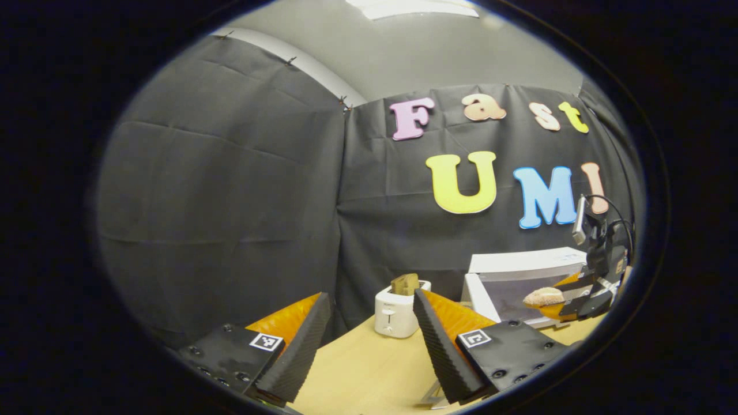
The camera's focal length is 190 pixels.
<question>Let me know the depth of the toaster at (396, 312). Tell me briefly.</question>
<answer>From where the picture was taken, the toaster at (396, 312) is about 458 millimetres away.</answer>
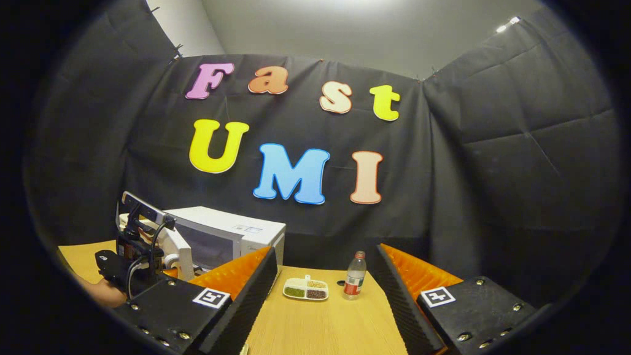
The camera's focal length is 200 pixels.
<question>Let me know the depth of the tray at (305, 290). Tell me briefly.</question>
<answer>From where the picture was taken, the tray at (305, 290) is about 583 millimetres away.</answer>
